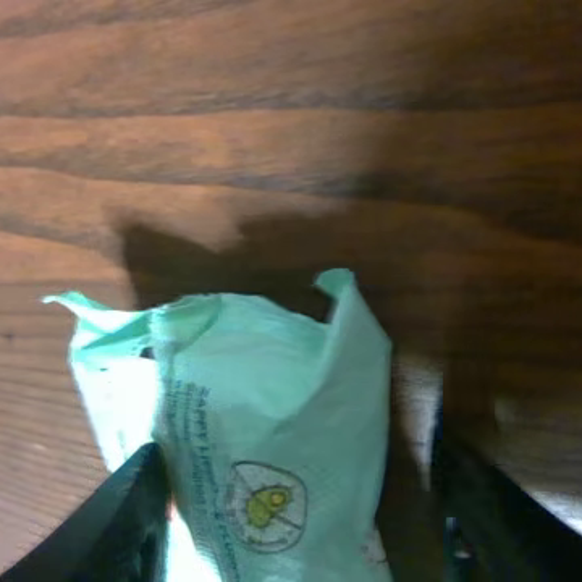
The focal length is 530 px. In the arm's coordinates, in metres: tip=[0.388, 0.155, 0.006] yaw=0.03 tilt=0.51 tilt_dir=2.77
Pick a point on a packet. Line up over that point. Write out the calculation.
Packet: pixel (256, 421)
Spot straight below the gripper: (282, 481)
Offset right in the image ≈ 0.002 m
Offset up in the image ≈ 0.019 m
Image right, in the arm's axes = (cos(yaw), sin(yaw)) = (cos(0.03), sin(0.03)) = (1.000, 0.030)
Image up, in the arm's axes = (-sin(yaw), cos(yaw)) = (-0.030, 1.000)
Move = offset right × image right + offset up × image up = 0.002 × (1.000, 0.030) + 0.019 × (-0.030, 1.000) = (0.001, 0.019) m
Goal = tip + move = (0.388, 0.155) + (0.001, 0.019) = (0.389, 0.174) m
Distance to move = √(0.001² + 0.019²) = 0.019 m
Already lined up (within 0.02 m)? 0.019 < 0.02, so yes
